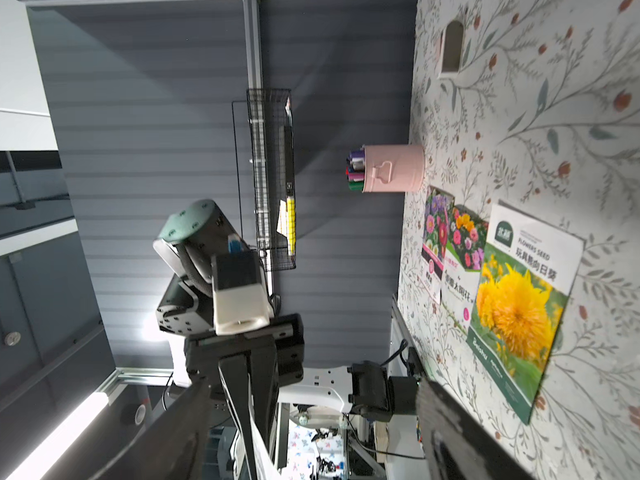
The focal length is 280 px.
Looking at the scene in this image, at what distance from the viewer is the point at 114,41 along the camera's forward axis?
0.666m

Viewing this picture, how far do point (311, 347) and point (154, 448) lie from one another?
869 mm

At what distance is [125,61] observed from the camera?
2.217 ft

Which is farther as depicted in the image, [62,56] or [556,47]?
[62,56]

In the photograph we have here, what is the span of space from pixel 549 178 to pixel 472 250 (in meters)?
0.133

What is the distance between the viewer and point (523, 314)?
0.860ft

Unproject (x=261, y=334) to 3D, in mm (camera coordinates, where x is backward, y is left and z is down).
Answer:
(-225, 48, 72)

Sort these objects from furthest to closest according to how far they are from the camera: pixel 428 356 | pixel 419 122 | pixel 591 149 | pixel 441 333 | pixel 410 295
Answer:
pixel 410 295, pixel 419 122, pixel 428 356, pixel 441 333, pixel 591 149

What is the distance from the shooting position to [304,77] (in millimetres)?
679

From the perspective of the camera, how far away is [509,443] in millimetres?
286

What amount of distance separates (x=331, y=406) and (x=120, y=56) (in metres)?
0.886

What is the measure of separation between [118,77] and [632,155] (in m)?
0.928

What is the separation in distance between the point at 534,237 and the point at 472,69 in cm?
22.9

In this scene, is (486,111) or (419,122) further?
(419,122)

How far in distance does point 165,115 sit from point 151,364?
0.731 meters

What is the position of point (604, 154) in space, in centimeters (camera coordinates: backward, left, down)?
(-18.4, -18.9, -5.3)

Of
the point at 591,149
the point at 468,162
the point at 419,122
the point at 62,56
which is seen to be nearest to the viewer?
the point at 591,149

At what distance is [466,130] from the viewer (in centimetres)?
37.0

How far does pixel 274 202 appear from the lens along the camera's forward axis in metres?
0.733

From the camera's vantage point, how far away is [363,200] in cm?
75.0

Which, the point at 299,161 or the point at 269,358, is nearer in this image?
the point at 269,358

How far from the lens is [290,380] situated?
0.248m

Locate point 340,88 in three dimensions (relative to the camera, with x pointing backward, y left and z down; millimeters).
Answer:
(-679, -51, -349)
